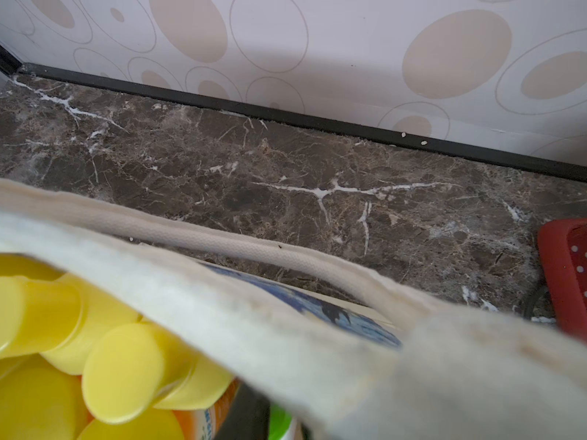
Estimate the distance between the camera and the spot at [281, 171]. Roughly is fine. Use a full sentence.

The camera sees the spot at [281, 171] at a depth of 36 centimeters.

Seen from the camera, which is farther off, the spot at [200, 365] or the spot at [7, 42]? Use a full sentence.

Comparing how far the spot at [200, 365] and the spot at [7, 42] are from the camera, the farther is the spot at [7, 42].

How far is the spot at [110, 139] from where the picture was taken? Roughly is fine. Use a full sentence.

Along the camera's viewing axis, the spot at [110, 139] is 39 centimeters out.

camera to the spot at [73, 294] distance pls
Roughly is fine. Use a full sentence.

The range from the camera to the spot at [73, 294] is 11 centimeters.

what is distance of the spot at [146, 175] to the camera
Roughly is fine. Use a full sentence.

From the lens, the spot at [146, 175] is about 37 centimeters away.

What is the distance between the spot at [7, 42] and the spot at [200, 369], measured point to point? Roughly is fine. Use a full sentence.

From the spot at [7, 42] to the spot at [200, 369] it is 70 centimeters.

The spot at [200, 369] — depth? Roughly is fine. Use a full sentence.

The camera is separated from the spot at [200, 369] by 10 centimeters.

